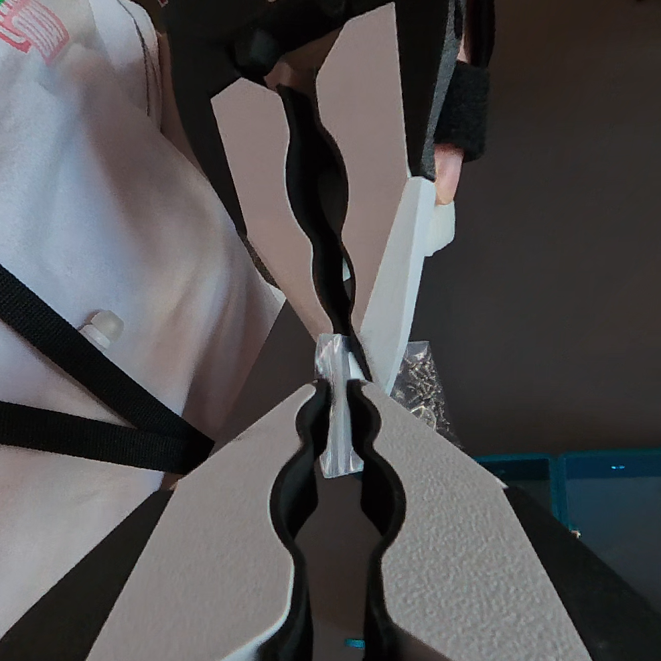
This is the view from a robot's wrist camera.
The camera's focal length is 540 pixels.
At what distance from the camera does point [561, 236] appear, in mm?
~208 mm
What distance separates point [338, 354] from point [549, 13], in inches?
~8 in
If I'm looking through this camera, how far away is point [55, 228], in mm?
~233 mm
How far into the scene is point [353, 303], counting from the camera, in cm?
~16 cm
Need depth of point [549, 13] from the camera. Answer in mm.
~264 mm
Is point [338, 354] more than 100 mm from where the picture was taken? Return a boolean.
true
